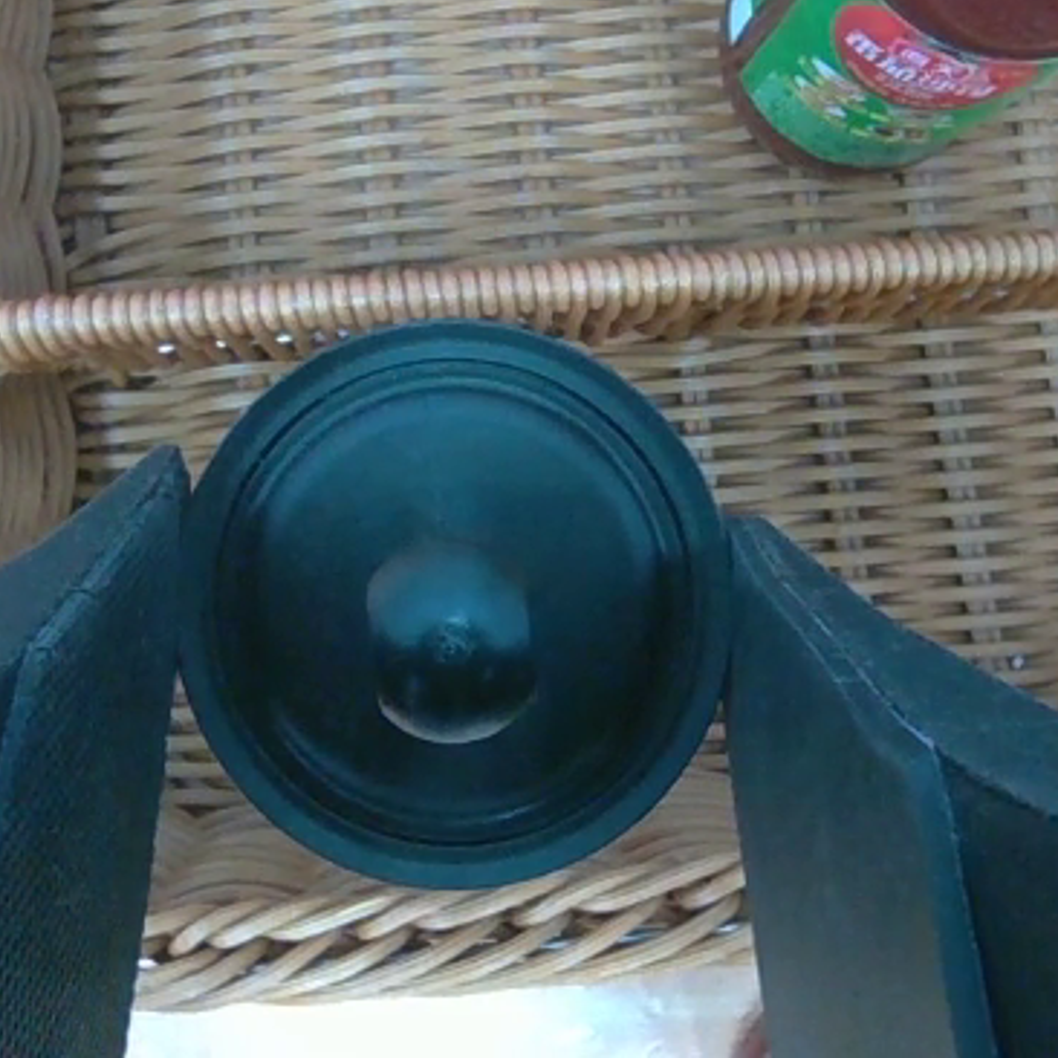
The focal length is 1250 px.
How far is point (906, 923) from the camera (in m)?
0.079
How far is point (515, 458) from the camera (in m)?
0.131
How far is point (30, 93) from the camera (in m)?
0.234
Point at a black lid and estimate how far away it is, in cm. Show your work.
Position in the image: (432, 458)
Edges: (445, 887), (470, 323)
Span in the image = √((470 - 445)² + (887 - 323)²) = 565 px
Real span ≈ 5.9 cm
Distance = focal length × real span / span in the image = 1250 × 5.9 / 565 = 13.1 cm
